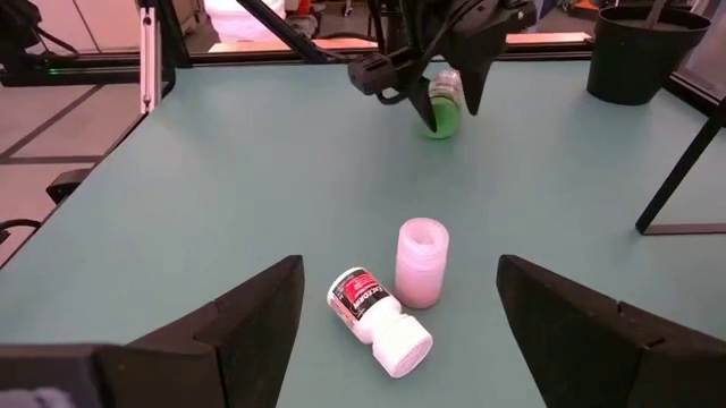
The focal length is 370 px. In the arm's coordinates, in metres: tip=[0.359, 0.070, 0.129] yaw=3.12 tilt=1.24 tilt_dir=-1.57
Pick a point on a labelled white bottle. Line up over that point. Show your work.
Labelled white bottle: pixel (380, 317)
Where the gripper would land: below the image
Offset right in the image ~ -0.006 m
Offset up in the image ~ 0.053 m
Image right, in the arm's axes = (cos(yaw), sin(yaw)) = (cos(3.12), sin(3.12)) = (-1.000, 0.022)
Image up, in the arm's axes = (-sin(yaw), cos(yaw)) = (-0.022, -1.000)
Move = offset right * image right + offset up * image up = -0.006 * (-1.000, 0.022) + 0.053 * (-0.022, -1.000) = (0.005, -0.053) m
Target = tip + move = (0.359, 0.070) + (0.005, -0.053) = (0.364, 0.017) m
Distance to move = sqrt(0.005**2 + (-0.053)**2) = 0.053 m
Already lined up (within 0.02 m)? 0.053 >= 0.02, so no
